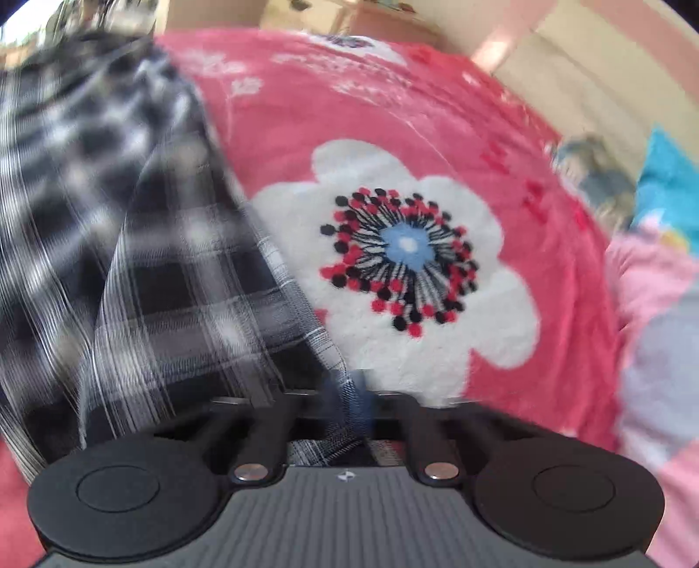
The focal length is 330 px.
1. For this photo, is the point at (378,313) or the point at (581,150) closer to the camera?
The point at (378,313), I think.
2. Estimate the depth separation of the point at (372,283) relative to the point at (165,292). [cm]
Around 5.0 cm, I think.
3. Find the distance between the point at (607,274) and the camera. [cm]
I'd estimate 29.8 cm.
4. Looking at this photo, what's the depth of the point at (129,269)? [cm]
Close to 12.6 cm.
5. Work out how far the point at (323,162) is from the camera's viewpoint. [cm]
The point at (323,162) sits about 22.0 cm away.
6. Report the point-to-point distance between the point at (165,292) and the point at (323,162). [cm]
roughly 14.7 cm
